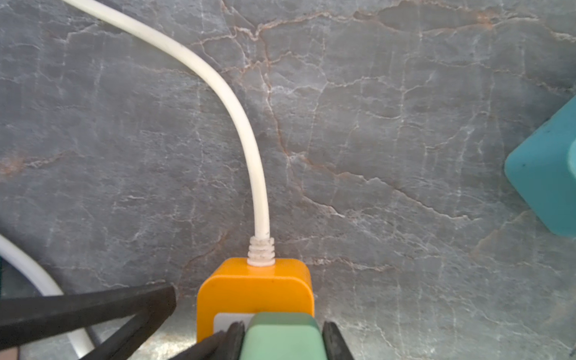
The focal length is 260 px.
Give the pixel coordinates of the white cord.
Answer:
(251, 160)

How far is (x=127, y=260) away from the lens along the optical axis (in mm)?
135

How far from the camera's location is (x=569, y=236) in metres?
0.14

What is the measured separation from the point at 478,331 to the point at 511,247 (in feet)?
0.14

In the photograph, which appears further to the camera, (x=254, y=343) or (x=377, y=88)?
(x=377, y=88)

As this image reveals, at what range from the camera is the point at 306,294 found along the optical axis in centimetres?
10.3

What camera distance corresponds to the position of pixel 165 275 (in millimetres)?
135

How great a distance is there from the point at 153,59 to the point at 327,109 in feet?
0.33

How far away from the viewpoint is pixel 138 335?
11.1cm

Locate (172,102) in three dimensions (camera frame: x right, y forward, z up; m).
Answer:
(-0.064, 0.142, 0.040)

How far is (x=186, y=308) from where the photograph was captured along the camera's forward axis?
0.438 ft

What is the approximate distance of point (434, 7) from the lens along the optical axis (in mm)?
146

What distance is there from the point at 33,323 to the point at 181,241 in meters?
0.06

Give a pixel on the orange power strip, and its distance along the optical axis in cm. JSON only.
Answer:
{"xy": [254, 287], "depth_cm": 10.3}

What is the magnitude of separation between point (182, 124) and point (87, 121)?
5.4 cm

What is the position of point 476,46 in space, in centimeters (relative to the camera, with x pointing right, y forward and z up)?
(10.1, 14.4, 6.7)

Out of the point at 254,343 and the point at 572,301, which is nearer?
the point at 254,343

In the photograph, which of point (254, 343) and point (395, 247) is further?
point (395, 247)

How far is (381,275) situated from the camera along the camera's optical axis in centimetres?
13.5
